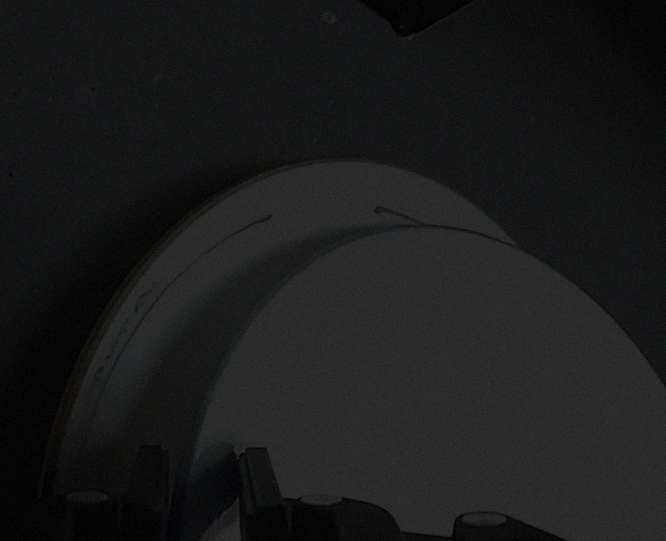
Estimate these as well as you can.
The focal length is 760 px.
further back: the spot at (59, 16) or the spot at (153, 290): The spot at (59, 16).
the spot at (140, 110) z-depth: 19.1 cm.
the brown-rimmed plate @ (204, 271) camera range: 15.5 cm.
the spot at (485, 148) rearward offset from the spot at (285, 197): 11.8 cm.
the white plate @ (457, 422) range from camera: 21.3 cm.
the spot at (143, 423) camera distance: 13.9 cm.
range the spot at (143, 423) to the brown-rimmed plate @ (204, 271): 3.4 cm.
